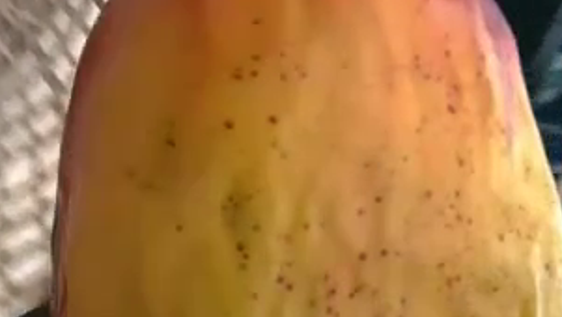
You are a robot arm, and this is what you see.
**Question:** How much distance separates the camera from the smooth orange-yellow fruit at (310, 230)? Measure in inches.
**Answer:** about 2.7 in

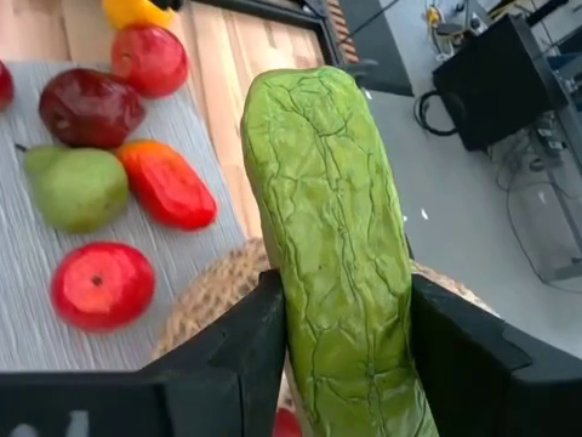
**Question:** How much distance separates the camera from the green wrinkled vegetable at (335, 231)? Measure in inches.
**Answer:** about 3.7 in

